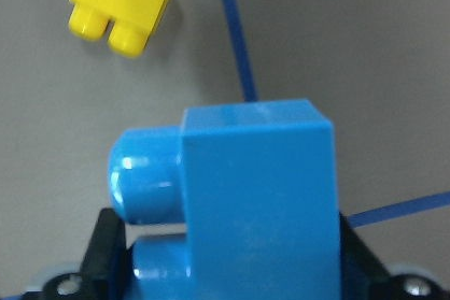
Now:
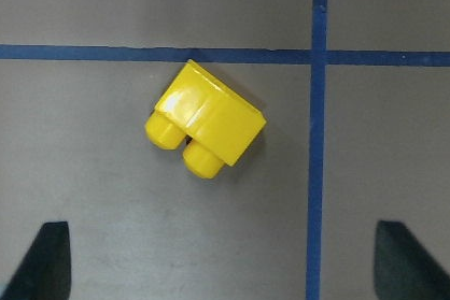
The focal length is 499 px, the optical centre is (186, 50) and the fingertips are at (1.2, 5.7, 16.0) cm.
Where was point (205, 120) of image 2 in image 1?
out of view
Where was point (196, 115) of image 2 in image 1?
out of view
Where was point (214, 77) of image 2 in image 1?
out of view
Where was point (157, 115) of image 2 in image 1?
[77, 8]
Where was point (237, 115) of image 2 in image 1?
out of view
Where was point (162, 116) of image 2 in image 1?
[79, 6]
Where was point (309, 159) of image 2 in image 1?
[227, 20]
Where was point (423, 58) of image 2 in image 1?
out of view
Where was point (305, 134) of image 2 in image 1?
out of view
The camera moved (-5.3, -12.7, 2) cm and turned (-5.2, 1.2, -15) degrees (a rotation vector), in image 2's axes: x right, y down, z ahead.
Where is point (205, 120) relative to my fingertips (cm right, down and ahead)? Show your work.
Same point in image 1: out of view, so can't triangulate
Depth ≈ 31.9 cm
Right of the camera = (x - centre x) × depth / focal length = (205 - 186) × 31.9 / 499 = 1.2 cm
Down from the camera = (y - centre y) × depth / focal length = (120 - 50) × 31.9 / 499 = 4.5 cm
From the fingertips = (right, down, depth) - fingertips = (1.2, 4.5, 31.9) - (1.2, 5.7, 16.0) = (0.0, -1.2, 15.9) cm
If I closed now, would that point be between the fingertips? no
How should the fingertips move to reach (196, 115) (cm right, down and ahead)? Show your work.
Same point in image 1: out of view, so can't triangulate
Depth ≈ 31.9 cm
Right of the camera = (x - centre x) × depth / focal length = (196 - 186) × 31.9 / 499 = 0.6 cm
Down from the camera = (y - centre y) × depth / focal length = (115 - 50) × 31.9 / 499 = 4.2 cm
From the fingertips = (right, down, depth) - fingertips = (0.6, 4.2, 31.9) - (1.2, 5.7, 16.0) = (-0.6, -1.5, 15.9) cm
If I closed now, would that point be between the fingertips? no
